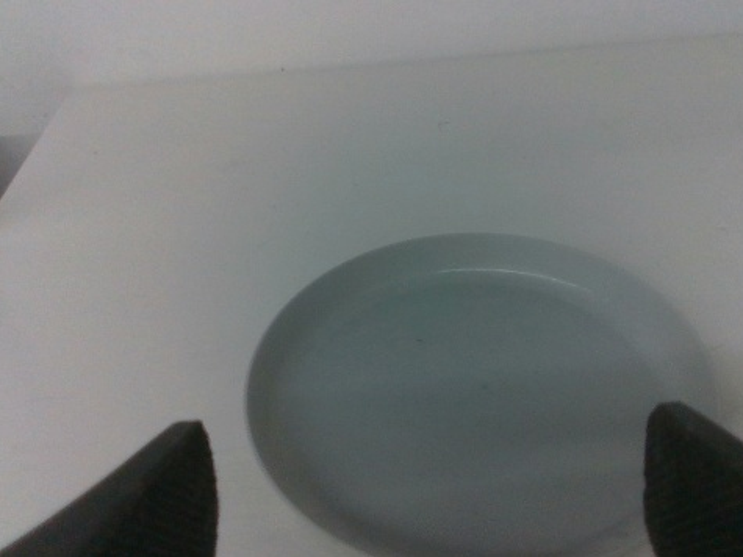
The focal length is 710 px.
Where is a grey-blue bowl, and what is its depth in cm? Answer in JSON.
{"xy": [460, 376], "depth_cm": 31.3}
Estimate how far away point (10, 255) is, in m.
0.41
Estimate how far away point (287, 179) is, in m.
0.46
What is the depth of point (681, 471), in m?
0.10
